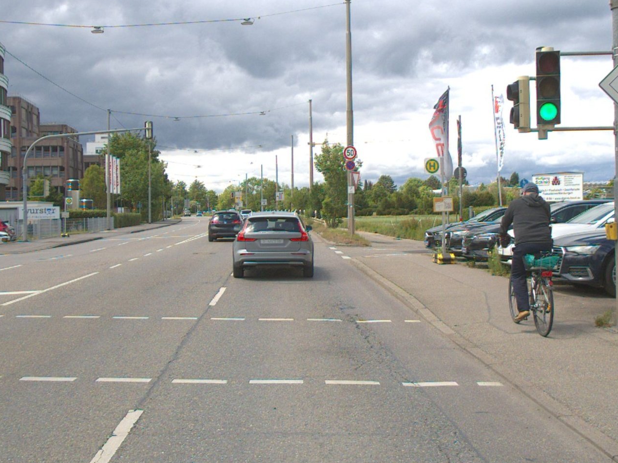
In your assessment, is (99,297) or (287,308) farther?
(99,297)

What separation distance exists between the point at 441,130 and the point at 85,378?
18.6 meters

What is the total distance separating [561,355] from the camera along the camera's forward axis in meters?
8.11

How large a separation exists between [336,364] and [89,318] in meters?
4.68

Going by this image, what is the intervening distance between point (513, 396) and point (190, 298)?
8.27m

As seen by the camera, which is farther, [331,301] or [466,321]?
[331,301]

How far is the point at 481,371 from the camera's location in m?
7.78

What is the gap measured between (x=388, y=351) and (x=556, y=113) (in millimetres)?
3231

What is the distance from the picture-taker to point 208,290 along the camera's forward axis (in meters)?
15.6

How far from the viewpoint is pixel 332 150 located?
46389mm

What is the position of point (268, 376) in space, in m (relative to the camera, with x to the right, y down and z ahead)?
(-0.38, 1.31, 7.49)

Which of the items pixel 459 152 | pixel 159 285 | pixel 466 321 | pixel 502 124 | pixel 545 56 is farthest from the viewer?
pixel 502 124

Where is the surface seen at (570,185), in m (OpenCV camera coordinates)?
(12.49, -2.12, 37.73)

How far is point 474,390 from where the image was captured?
22.7ft

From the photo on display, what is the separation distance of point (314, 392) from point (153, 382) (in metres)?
1.51

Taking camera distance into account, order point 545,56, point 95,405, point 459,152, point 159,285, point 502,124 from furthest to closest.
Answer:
point 502,124, point 459,152, point 159,285, point 545,56, point 95,405

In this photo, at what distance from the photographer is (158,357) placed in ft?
27.6

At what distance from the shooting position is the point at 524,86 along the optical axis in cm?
923

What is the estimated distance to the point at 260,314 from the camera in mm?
11983

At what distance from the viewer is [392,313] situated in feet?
40.0

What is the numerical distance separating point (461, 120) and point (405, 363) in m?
18.5

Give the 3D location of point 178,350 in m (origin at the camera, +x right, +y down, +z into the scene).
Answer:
(-1.45, 1.26, 8.72)

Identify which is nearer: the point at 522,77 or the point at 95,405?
the point at 95,405
